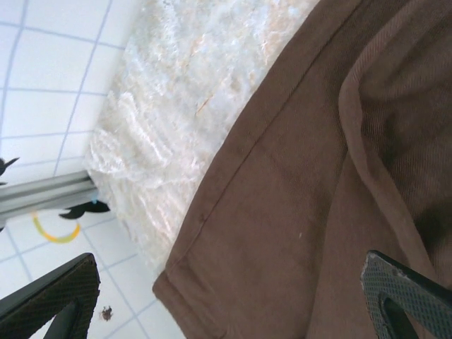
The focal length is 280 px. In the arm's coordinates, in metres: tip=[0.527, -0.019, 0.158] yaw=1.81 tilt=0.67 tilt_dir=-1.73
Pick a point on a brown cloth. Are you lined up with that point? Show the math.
Brown cloth: at (330, 171)
Spot straight below the gripper: (338, 182)
Offset right in the image ≈ -0.009 m
Offset up in the image ≈ 0.004 m
Image right, in the arm's axes = (cos(yaw), sin(yaw)) = (cos(1.81), sin(1.81)) = (-0.237, 0.972)
Image up, in the arm's axes = (-sin(yaw), cos(yaw)) = (-0.972, -0.237)
Move = offset right × image right + offset up × image up = -0.009 × (-0.237, 0.972) + 0.004 × (-0.972, -0.237) = (-0.002, -0.010) m
Target = tip + move = (0.527, -0.019) + (-0.002, -0.010) = (0.525, -0.029) m
Length of the move = √((-0.002)² + (-0.010)²) = 0.010 m
Lined up (within 0.02 m)? 0.010 < 0.02, so yes
